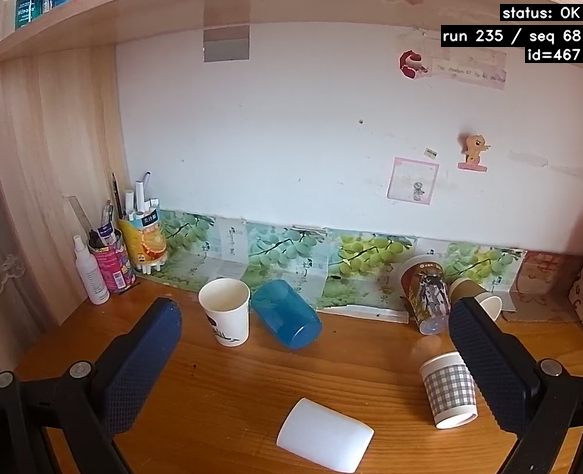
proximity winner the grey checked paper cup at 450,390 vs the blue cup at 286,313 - the grey checked paper cup
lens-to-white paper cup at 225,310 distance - 41.1 centimeters
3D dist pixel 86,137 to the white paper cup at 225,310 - 39.4 centimeters
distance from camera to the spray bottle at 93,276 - 49.2 centimeters
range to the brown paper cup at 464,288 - 47.4 centimeters
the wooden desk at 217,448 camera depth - 31.5 centimeters
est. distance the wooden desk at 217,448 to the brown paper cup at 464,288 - 43.9 centimeters
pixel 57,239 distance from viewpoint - 44.3 centimeters
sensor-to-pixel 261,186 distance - 54.7 centimeters
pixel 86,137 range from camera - 47.0 centimeters
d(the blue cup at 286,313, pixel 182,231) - 31.9 centimeters
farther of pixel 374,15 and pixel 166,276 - pixel 166,276
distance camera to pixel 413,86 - 40.1 centimeters
